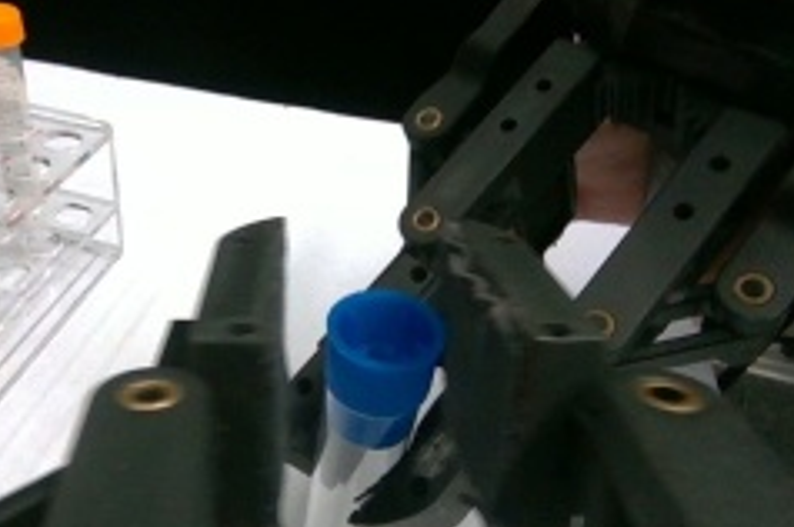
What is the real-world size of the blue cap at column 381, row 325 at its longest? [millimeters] 23 mm
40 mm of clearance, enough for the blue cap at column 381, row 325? yes
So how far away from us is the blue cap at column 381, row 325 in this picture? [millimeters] 108 mm
